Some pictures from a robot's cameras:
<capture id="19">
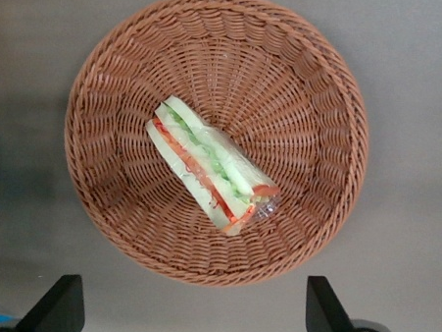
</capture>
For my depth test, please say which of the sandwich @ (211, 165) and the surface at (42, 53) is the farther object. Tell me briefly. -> The surface at (42, 53) is the more distant one.
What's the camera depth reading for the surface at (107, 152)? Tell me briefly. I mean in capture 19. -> I'd say 40.8 centimeters.
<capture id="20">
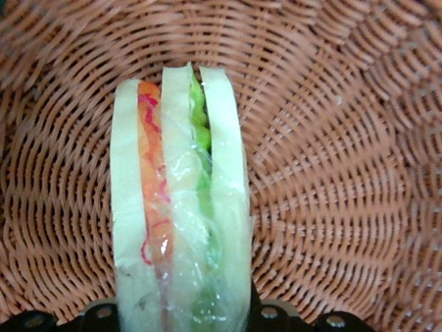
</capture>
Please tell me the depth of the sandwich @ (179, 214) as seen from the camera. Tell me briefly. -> About 12.1 centimeters from the camera.
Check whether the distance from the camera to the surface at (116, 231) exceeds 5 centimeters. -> yes
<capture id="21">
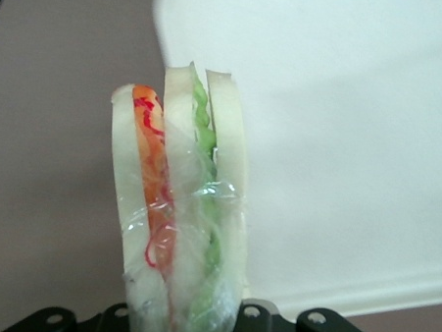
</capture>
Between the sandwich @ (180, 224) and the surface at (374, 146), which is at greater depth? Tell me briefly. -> The surface at (374, 146) is farther.
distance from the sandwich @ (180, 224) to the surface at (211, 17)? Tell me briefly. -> 18.1 centimeters
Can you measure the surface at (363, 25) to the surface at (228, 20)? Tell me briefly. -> The distance is about 8.9 centimeters.
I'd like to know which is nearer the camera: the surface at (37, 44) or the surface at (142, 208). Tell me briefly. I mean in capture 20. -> Pretty sure it's the surface at (142, 208).
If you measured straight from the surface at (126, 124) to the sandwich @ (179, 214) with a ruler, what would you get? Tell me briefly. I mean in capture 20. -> About 3.7 centimeters apart.
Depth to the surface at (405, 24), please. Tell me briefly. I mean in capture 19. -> I'd estimate 36.8 centimeters.
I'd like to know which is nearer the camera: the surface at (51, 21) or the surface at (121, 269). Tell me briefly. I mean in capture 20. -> The surface at (121, 269).
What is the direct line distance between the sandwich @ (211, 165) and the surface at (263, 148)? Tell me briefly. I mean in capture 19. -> Somewhere around 9.2 centimeters.
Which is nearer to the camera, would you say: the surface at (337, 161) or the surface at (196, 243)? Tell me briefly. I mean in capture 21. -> The closer one is the surface at (196, 243).
